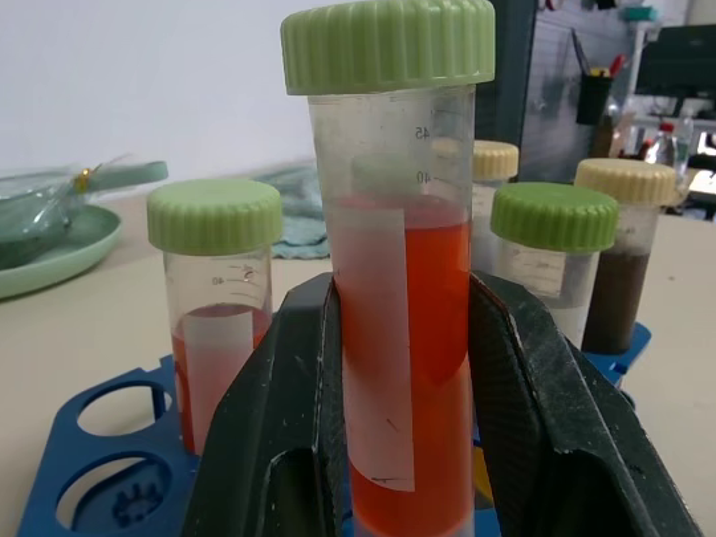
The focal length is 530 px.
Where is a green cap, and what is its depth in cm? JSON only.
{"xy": [405, 43], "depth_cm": 7.0}
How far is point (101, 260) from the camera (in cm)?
40.9
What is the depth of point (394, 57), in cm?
7.1
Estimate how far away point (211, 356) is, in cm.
13.8
